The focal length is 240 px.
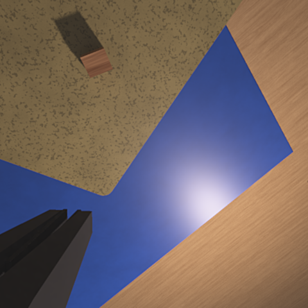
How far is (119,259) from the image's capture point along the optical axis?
1.750 feet

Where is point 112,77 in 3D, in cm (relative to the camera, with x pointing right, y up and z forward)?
(-6.1, 11.0, 34.9)

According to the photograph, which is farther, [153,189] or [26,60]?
[153,189]

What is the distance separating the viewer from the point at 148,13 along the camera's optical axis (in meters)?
0.32

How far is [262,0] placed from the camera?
96.4cm

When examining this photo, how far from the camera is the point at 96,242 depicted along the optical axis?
0.49m

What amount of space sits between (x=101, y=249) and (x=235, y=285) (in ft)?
6.19

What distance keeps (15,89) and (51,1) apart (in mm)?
121

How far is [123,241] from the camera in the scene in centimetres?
51.1

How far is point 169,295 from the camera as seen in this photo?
1.79 meters

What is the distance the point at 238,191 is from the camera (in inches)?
20.67

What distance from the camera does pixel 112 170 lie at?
0.42m

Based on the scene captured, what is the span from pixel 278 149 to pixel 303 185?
1.34m

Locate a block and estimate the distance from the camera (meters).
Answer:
(96,62), 0.310 meters

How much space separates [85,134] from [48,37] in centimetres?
13.9

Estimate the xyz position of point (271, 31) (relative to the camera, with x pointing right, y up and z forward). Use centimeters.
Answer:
(52.2, 54.2, 103.5)

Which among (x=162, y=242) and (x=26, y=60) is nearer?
(x=26, y=60)
